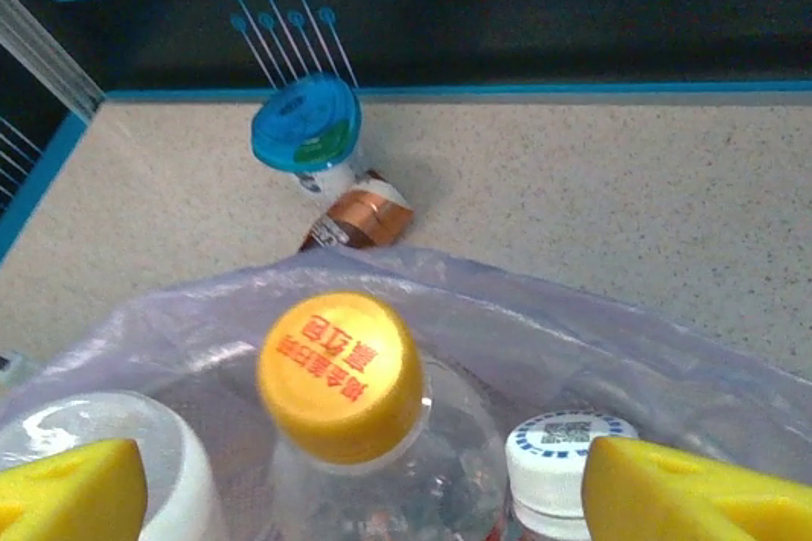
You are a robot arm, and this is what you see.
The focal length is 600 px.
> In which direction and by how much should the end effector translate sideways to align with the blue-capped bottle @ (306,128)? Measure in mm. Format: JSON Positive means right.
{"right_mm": -42}
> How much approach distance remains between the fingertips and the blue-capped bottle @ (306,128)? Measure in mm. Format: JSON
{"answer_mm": 418}
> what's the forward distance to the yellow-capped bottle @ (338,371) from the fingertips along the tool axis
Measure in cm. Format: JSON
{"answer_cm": 1.7}
